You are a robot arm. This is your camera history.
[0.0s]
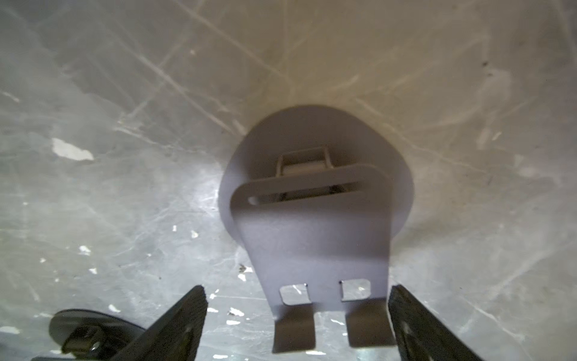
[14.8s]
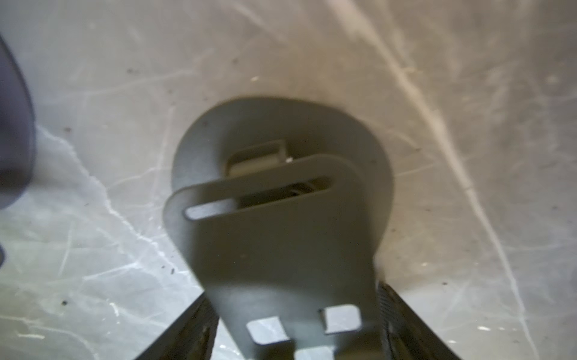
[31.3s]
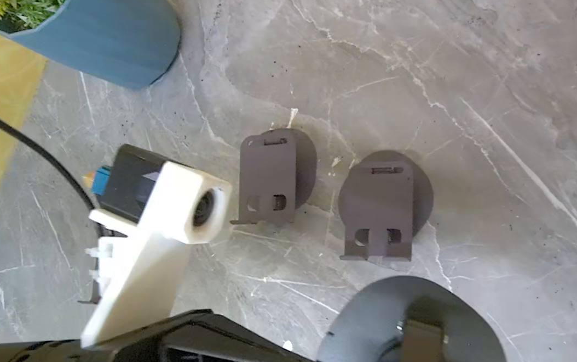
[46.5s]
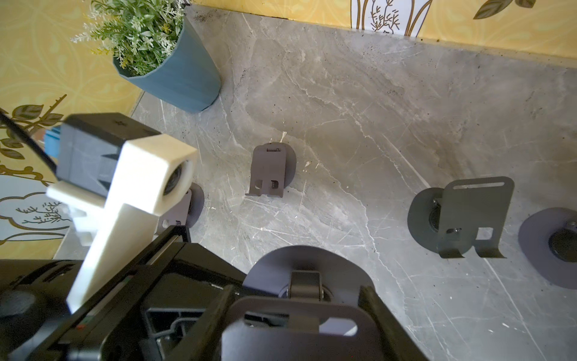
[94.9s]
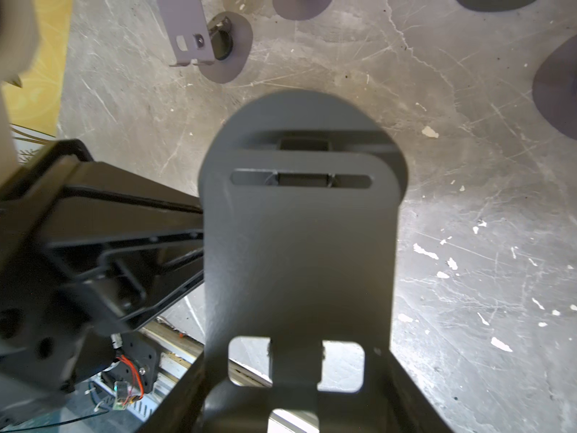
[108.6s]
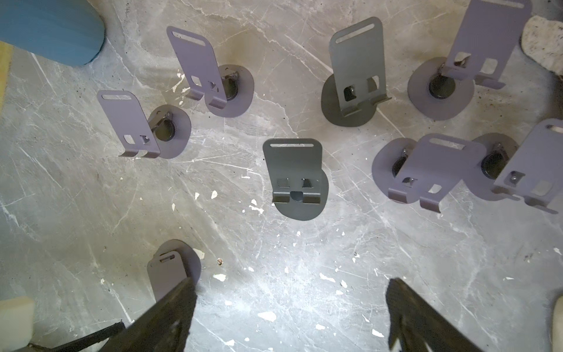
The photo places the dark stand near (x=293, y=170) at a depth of 214 mm.
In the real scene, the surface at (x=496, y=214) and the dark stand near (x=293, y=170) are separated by 287 mm, point to point.
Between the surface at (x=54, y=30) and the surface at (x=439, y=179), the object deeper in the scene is the surface at (x=54, y=30).
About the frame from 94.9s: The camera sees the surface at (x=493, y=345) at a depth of 216 mm.
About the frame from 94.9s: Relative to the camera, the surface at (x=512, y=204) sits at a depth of 212 mm.
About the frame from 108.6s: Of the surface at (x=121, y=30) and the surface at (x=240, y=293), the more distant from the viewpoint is the surface at (x=121, y=30).
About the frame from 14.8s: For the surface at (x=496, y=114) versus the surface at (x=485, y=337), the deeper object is the surface at (x=485, y=337).
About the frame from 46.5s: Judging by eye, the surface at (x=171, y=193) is 100 mm from the camera.
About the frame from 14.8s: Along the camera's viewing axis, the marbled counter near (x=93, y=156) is 70 mm out.
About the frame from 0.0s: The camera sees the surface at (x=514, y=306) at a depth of 127 mm.
